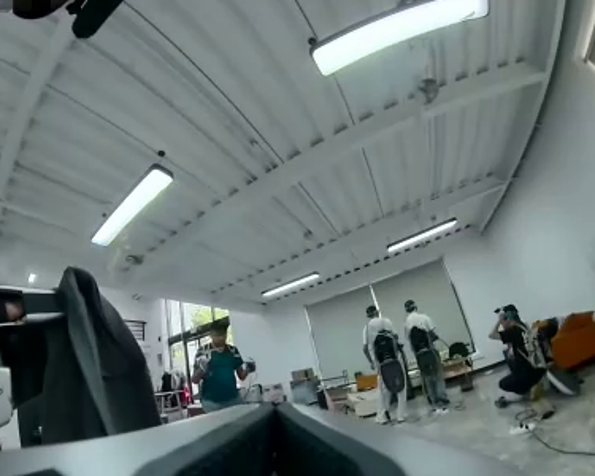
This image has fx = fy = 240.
The spot at pixel <202, 195> lies at roughly 2.4 metres from the camera.
Between the spot at pixel <110, 143> and the spot at pixel <473, 357>, the object deeper in the scene is the spot at pixel <473, 357>.
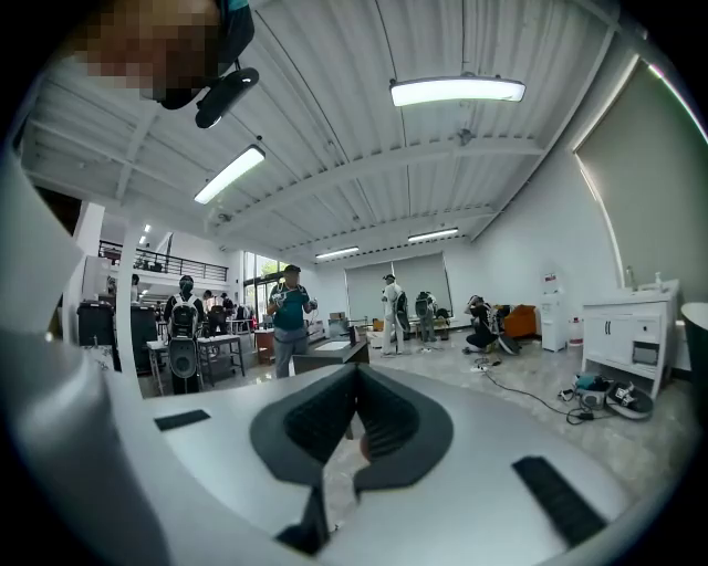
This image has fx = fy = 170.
The spot at pixel <343, 176> lies at roughly 1.9 metres from the camera.
Between the spot at pixel <241, 200> and the spot at pixel <456, 218>, the object deeper in the scene is the spot at pixel <456, 218>.
